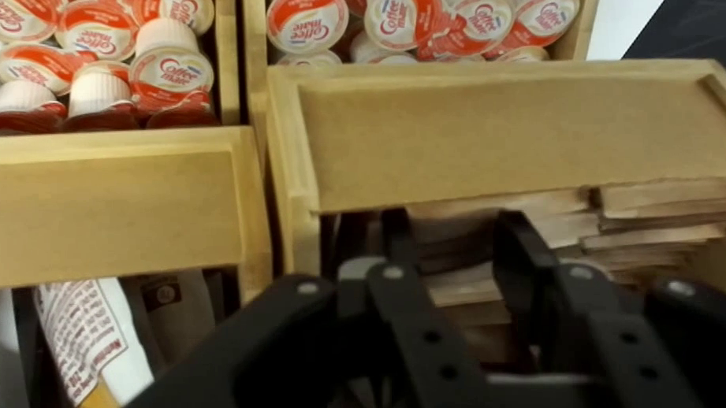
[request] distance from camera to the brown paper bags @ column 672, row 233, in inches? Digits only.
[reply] 7.8
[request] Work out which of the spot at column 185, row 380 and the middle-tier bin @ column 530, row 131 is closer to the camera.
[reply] spot at column 185, row 380
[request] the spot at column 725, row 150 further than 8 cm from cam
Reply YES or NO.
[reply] YES.
